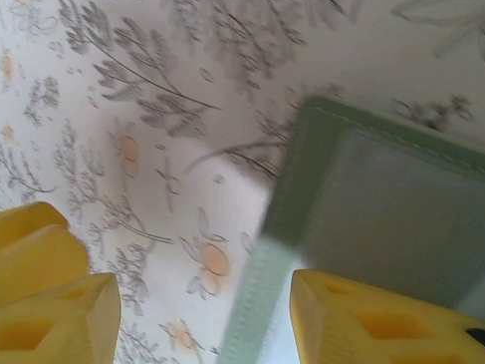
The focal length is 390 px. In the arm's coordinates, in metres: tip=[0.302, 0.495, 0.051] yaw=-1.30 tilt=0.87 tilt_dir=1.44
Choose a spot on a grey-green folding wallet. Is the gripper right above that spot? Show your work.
Grey-green folding wallet: at (381, 202)
Going straight down, the gripper lands at: (270, 256)
Error right in the picture: about 0.031 m
Error up in the picture: about 0.023 m
Picture right, in the arm's axes = (cos(yaw), sin(yaw)) = (cos(-1.30), sin(-1.30)) = (0.267, -0.964)
Picture up, in the arm's axes = (-sin(yaw), cos(yaw)) = (0.964, 0.267)
Move = error right * picture right + error up * picture up = 0.031 * (0.267, -0.964) + 0.023 * (0.964, 0.267) = (0.030, -0.024) m
Goal = tip + move = (0.302, 0.495) + (0.030, -0.024) = (0.332, 0.471) m
Distance to move = sqrt(0.030^2 + (-0.024)^2) = 0.038 m
Lined up (within 0.02 m)? 0.038 >= 0.02, so no
